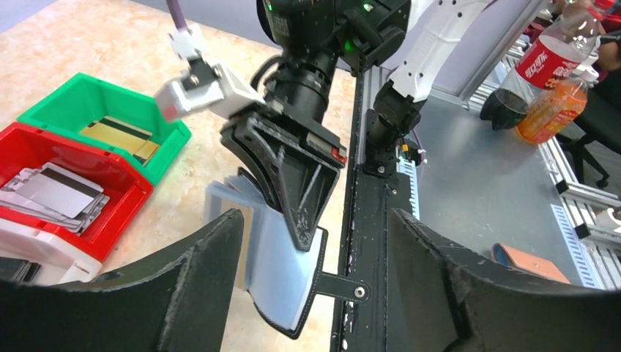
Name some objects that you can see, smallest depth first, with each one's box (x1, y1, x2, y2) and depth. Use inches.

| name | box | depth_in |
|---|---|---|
| white plastic bin | [0, 219, 103, 285] | 14.5 |
| red plastic bin | [0, 122, 153, 263] | 16.3 |
| green plastic bin | [18, 73, 191, 186] | 19.2 |
| coca-cola bottle | [480, 0, 615, 131] | 26.5 |
| gray metal plate | [417, 97, 581, 285] | 27.1 |
| orange soda bottle | [517, 67, 598, 144] | 30.3 |

